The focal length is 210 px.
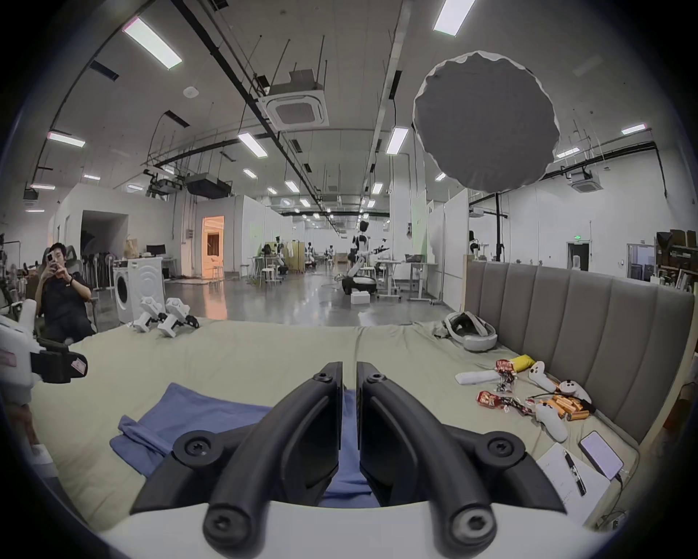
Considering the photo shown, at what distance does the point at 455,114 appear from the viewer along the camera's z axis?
0.77m

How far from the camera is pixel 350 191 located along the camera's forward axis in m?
7.69

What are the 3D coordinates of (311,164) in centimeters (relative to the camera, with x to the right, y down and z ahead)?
(-149.3, -455.7, 730.9)

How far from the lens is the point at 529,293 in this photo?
0.57m

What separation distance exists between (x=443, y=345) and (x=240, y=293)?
4.67m

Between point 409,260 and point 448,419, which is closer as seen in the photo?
point 448,419

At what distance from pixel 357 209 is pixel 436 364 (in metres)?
7.36

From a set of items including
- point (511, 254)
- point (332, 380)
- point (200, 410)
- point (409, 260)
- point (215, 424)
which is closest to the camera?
point (332, 380)

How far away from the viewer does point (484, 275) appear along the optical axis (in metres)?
0.87

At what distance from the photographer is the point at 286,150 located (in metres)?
5.38

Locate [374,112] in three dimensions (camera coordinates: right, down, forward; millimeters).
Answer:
(708, -4633, 4498)

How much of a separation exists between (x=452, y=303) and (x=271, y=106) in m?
4.29

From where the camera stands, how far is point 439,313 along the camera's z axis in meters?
2.98

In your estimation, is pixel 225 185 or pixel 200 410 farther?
pixel 225 185

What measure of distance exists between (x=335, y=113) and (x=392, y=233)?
12.972 feet

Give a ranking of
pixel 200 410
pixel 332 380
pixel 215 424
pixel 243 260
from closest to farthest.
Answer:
pixel 332 380 < pixel 215 424 < pixel 200 410 < pixel 243 260

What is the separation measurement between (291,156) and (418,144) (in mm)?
4230

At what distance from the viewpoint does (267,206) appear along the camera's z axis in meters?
7.18

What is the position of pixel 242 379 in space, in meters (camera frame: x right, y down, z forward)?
(-0.321, 0.298, 0.524)

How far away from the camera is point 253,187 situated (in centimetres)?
692.9

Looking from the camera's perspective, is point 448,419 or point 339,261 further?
point 339,261

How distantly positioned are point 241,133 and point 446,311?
5.22 m

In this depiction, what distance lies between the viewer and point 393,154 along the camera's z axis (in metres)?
4.54
